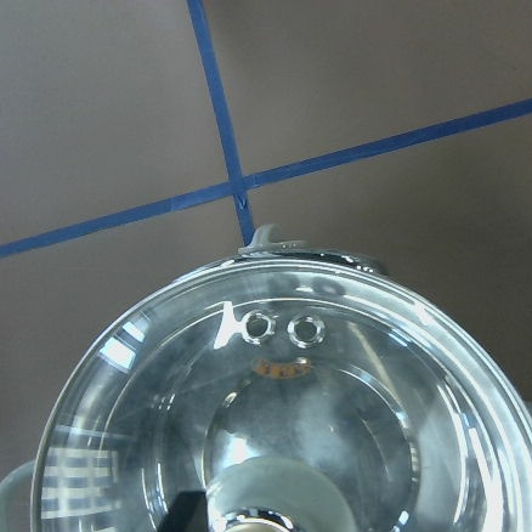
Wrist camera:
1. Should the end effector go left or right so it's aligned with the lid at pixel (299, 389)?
Left
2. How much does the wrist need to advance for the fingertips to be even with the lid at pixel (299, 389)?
16.3 cm
